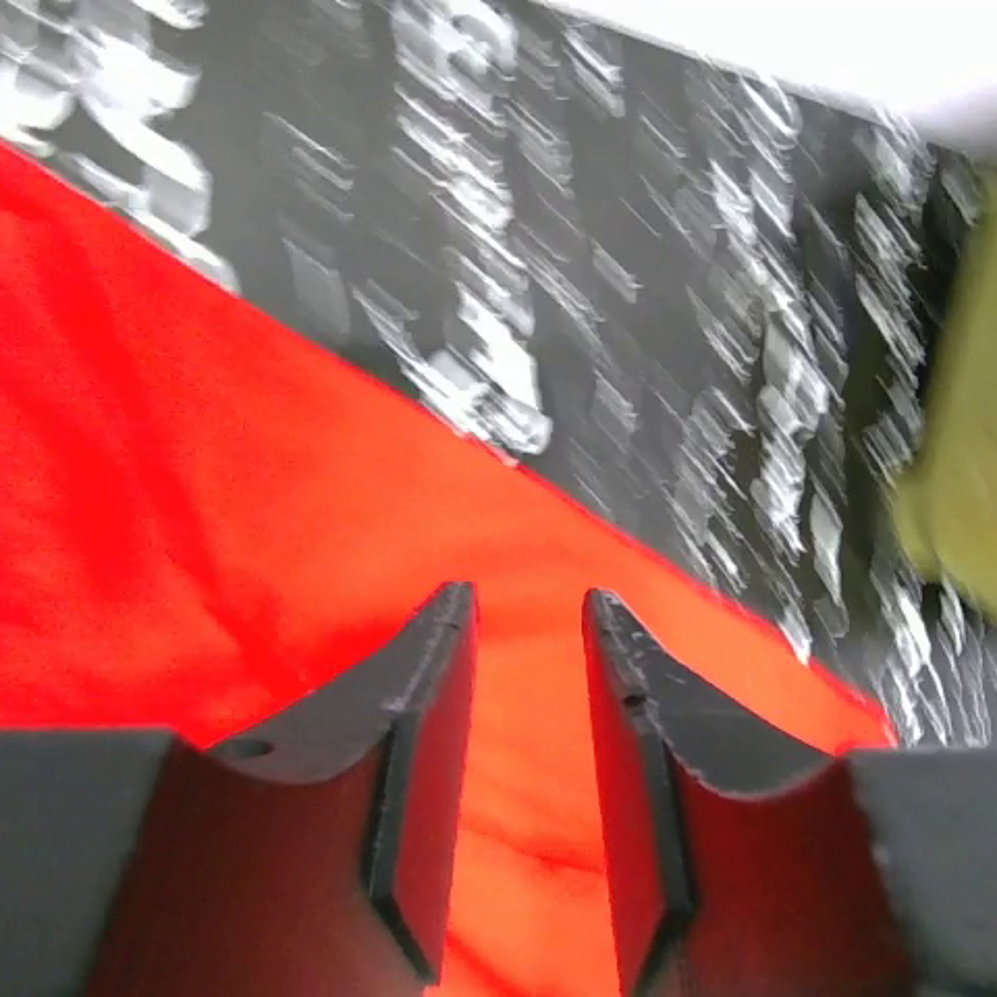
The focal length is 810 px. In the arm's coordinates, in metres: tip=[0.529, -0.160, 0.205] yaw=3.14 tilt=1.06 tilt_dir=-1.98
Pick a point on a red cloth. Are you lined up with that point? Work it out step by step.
Red cloth: at (154, 514)
Spot straight below the gripper: (252, 583)
Error right in the image ≈ -0.034 m
Error up in the image ≈ 0.024 m
Image right, in the arm's axes = (cos(yaw), sin(yaw)) = (cos(3.14), sin(3.14)) = (-1.000, 0.002)
Image up, in the arm's axes = (-sin(yaw), cos(yaw)) = (-0.002, -1.000)
Move = error right × image right + error up × image up = -0.034 × (-1.000, 0.002) + 0.024 × (-0.002, -1.000) = (0.034, -0.024) m
Goal = tip + move = (0.529, -0.160) + (0.034, -0.024) = (0.563, -0.184) m
Distance to move = √(0.034² + (-0.024)²) = 0.042 m
Lined up (within 0.02 m)? 0.042 ≥ 0.02, so no
